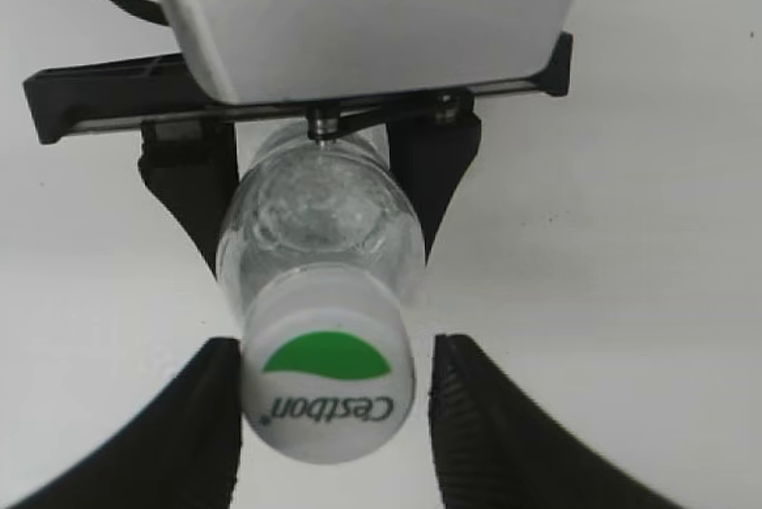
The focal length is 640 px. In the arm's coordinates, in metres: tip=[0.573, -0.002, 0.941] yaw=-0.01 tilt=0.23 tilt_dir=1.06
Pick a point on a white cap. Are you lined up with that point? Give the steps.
White cap: pixel (327, 384)
Going straight down, the gripper lands at: (340, 384)
Offset right in the picture ≈ -0.004 m
Offset up in the picture ≈ 0.004 m
Picture right, in the arm's axes = (cos(yaw), sin(yaw)) = (cos(-0.01), sin(-0.01)) = (1.000, -0.010)
Picture up, in the arm's axes = (-sin(yaw), cos(yaw)) = (0.010, 1.000)
Move = offset right · picture right + offset up · picture up = -0.004 · (1.000, -0.010) + 0.004 · (0.010, 1.000) = (-0.004, 0.004) m
New position = tip + move = (0.573, -0.002) + (-0.004, 0.004) = (0.569, 0.002) m
Distance to move = √((-0.004)² + 0.004²) = 0.006 m
Lined up (within 0.02 m)? 0.006 < 0.02, so yes
